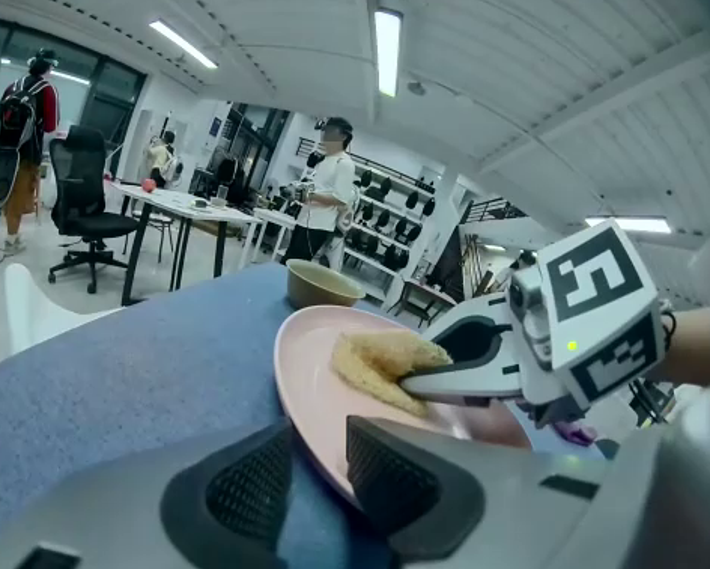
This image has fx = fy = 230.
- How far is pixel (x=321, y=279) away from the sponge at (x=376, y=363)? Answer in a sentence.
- Pixel (x=321, y=279) and the sponge at (x=376, y=363) sit about 7.4 inches from each other.
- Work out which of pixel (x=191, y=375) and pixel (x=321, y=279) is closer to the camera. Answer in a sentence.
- Checking pixel (x=191, y=375) against pixel (x=321, y=279), the one with less depth is pixel (x=191, y=375).
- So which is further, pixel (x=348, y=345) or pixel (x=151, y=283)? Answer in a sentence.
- Comparing pixel (x=348, y=345) with pixel (x=151, y=283), the object at greater depth is pixel (x=151, y=283).
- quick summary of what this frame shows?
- In a white-walled workshop, a marker-tagged gripper holds a tan, spongy-looking item against a tilted plate beside a bowl, with people and desks in the background.
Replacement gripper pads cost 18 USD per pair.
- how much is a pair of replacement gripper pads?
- 18 USD
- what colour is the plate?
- The plate is pale pink.
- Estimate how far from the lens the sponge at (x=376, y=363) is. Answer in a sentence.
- As far as I can tell, the sponge at (x=376, y=363) is 7.5 inches from the camera.
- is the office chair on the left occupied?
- No, it's empty.
